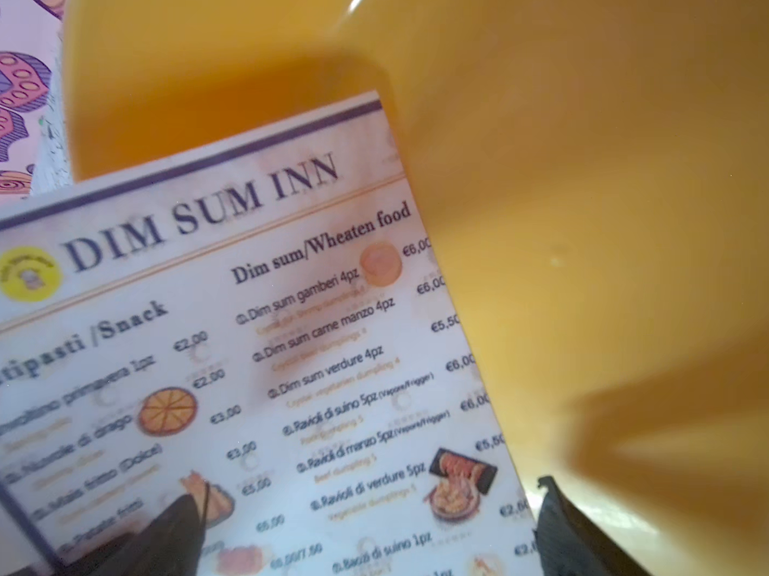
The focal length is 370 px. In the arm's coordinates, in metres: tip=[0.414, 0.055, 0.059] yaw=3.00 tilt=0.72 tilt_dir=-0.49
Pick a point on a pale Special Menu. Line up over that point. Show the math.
Pale Special Menu: at (193, 322)
Where the gripper would land: (415, 471)
Error right in the image ~ -0.051 m
Error up in the image ~ 0.042 m
Image right, in the arm's axes = (cos(yaw), sin(yaw)) = (cos(3.00), sin(3.00)) = (-0.990, 0.141)
Image up, in the arm's axes = (-sin(yaw), cos(yaw)) = (-0.141, -0.990)
Move = error right * image right + error up * image up = -0.051 * (-0.990, 0.141) + 0.042 * (-0.141, -0.990) = (0.045, -0.049) m
New position = tip + move = (0.414, 0.055) + (0.045, -0.049) = (0.459, 0.006) m
Length of the move = sqrt(0.045**2 + (-0.049)**2) = 0.067 m
Lined up before the move (within 0.02 m)? 0.067 >= 0.02, so no
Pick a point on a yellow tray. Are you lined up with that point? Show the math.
Yellow tray: at (649, 146)
Where the gripper would land: (415, 471)
Error right in the image ~ 0.044 m
Error up in the image ~ 0.084 m
Image right, in the arm's axes = (cos(yaw), sin(yaw)) = (cos(3.00), sin(3.00)) = (-0.990, 0.141)
Image up, in the arm's axes = (-sin(yaw), cos(yaw)) = (-0.141, -0.990)
Move = error right * image right + error up * image up = 0.044 * (-0.990, 0.141) + 0.084 * (-0.141, -0.990) = (-0.055, -0.077) m
New position = tip + move = (0.414, 0.055) + (-0.055, -0.077) = (0.359, -0.022) m
Length of the move = sqrt((-0.055)**2 + (-0.077)**2) = 0.095 m
Lined up (within 0.02 m)? 0.095 >= 0.02, so no
